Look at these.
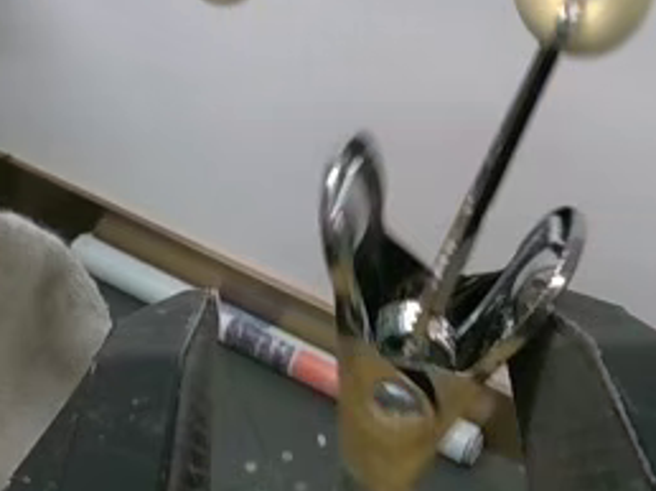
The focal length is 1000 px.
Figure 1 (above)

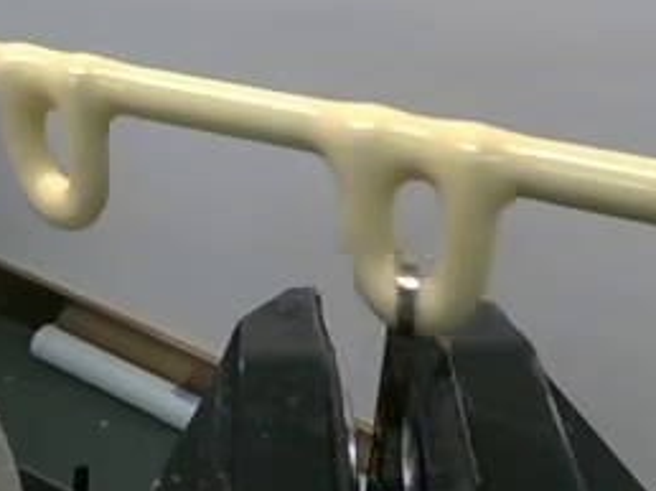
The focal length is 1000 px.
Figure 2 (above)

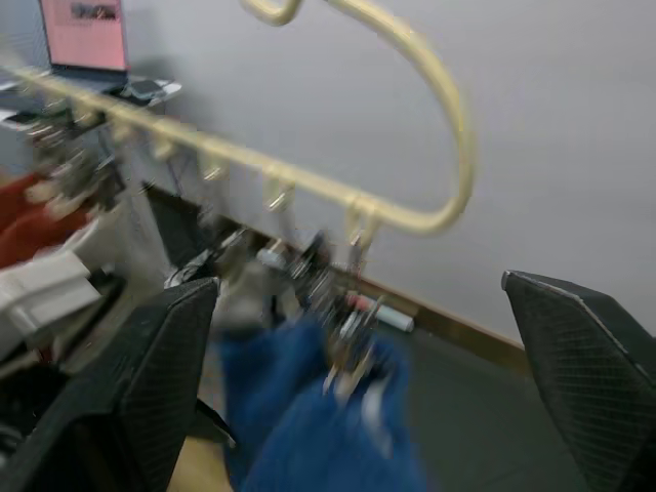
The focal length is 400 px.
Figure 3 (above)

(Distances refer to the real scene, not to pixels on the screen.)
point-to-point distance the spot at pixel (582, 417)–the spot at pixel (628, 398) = 0.013 metres
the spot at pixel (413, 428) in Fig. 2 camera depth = 0.081 metres
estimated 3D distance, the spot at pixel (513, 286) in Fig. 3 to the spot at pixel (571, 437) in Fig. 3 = 0.035 metres
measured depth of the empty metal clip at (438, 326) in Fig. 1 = 0.102 metres
